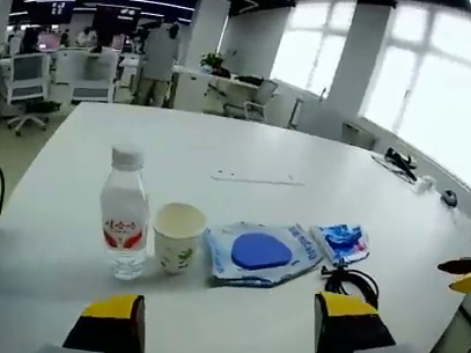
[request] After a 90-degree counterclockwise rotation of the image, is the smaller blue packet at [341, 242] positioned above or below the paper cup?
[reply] above
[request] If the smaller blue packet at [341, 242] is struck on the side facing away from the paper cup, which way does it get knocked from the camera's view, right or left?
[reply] left
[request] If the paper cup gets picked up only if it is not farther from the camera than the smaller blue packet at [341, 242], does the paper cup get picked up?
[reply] yes
